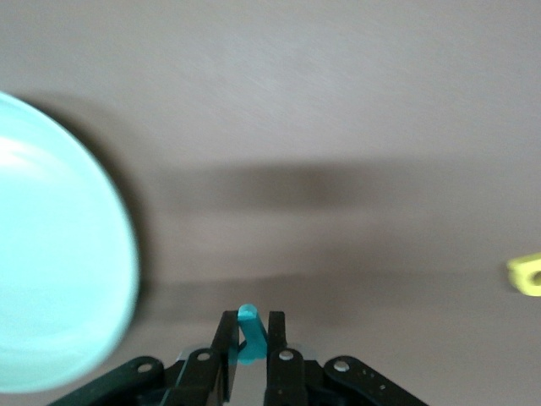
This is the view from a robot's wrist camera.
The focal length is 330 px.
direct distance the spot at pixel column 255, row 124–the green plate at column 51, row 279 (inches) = 6.9
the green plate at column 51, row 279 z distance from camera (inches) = 8.7
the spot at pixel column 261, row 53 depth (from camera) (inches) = 7.4
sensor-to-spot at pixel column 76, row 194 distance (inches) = 8.2
